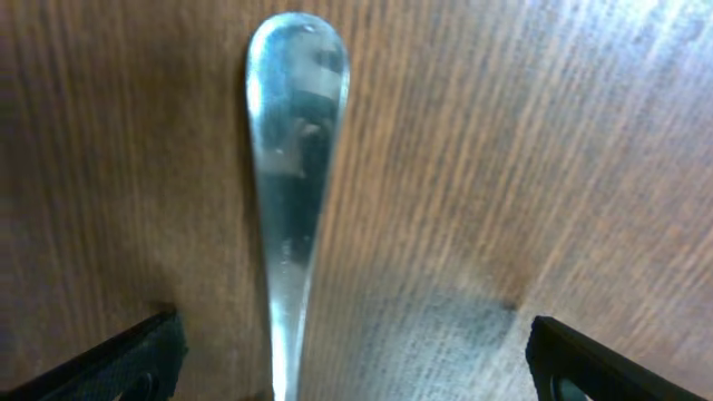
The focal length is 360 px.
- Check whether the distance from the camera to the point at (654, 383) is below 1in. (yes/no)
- no
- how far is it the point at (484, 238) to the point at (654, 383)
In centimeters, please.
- roughly 4.1cm
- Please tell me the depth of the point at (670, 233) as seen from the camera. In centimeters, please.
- roughly 9.0cm
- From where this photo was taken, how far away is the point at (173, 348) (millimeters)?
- roughly 90mm
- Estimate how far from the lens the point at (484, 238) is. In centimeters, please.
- roughly 9.0cm
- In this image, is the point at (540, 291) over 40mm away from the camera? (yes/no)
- yes
